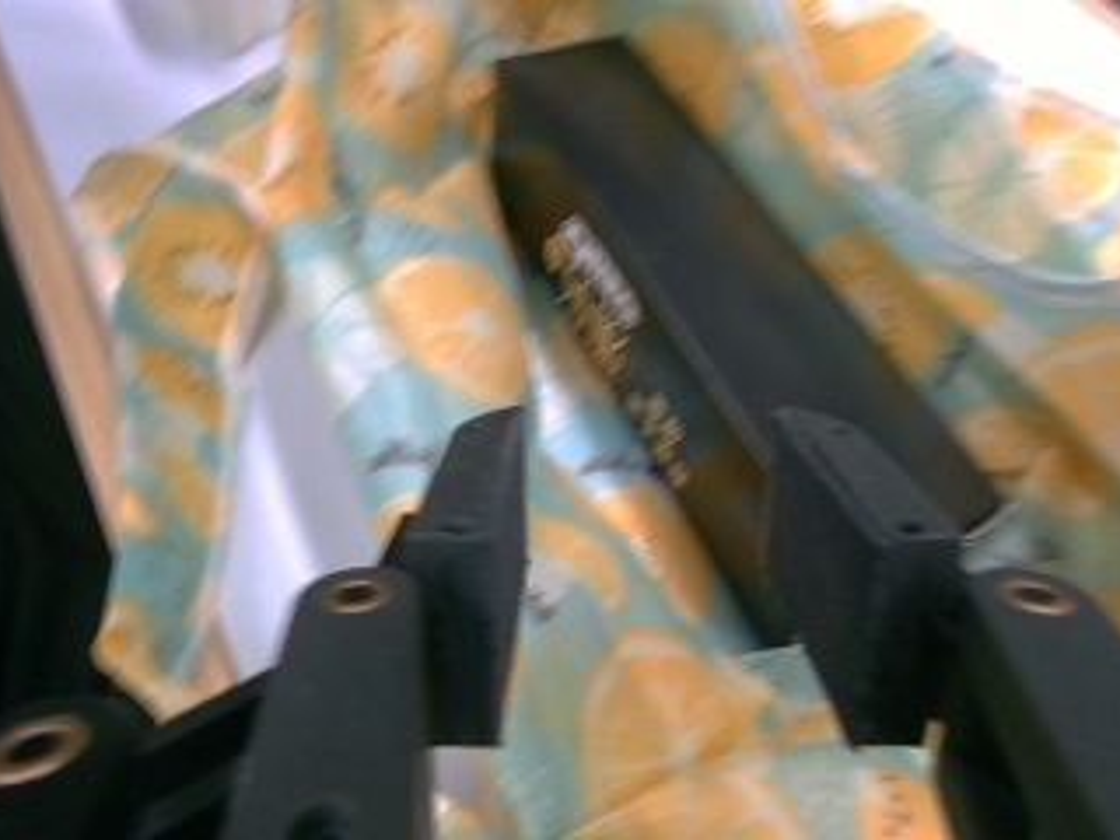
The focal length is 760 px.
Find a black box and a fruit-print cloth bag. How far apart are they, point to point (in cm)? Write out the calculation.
Black box: pixel (726, 341), depth ≈ 18.4 cm
Fruit-print cloth bag: pixel (1027, 243), depth ≈ 18.1 cm
Gap across the image ≈ 7.6 cm
Depth gap = 18.4 − 18.1 = 0.3 cm
Distance = √(gap across the image² + depth gap²) = √(7.6² + 0.3²) = 7.6 cm
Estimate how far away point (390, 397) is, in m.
0.155
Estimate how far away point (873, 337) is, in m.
0.190
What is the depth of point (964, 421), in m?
0.205
